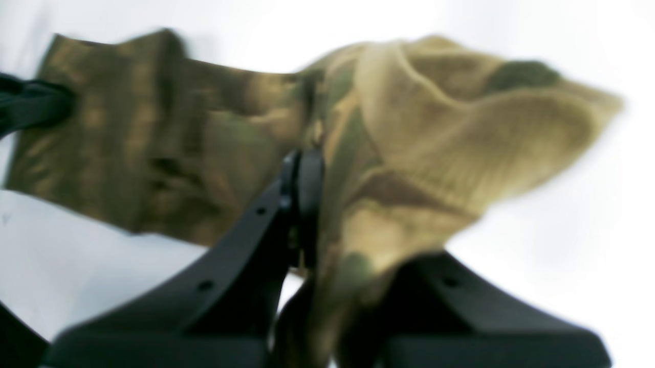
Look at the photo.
**Question:** is the spot at 212,351 more distant from the lens than the spot at 95,230
**Answer:** nope

**Question:** is the spot at 224,260 more distant from the lens than the spot at 58,216
**Answer:** nope

**Question:** How far is the spot at 24,326 from where the picture was taken, in millimetres? Leave out the unit.
**Answer:** 272

**Question:** Depth of the spot at 97,35 from the viewer, in millimetres? Leave out the unit.
**Answer:** 296

**Question:** Distance of the spot at 53,23 from the lens, in millimetres? Leave out the unit.
**Answer:** 306

**Question:** Next, the distance between the spot at 53,23 and the spot at 212,351. Report lengths in millimetres. Leave out the unit.
**Answer:** 445

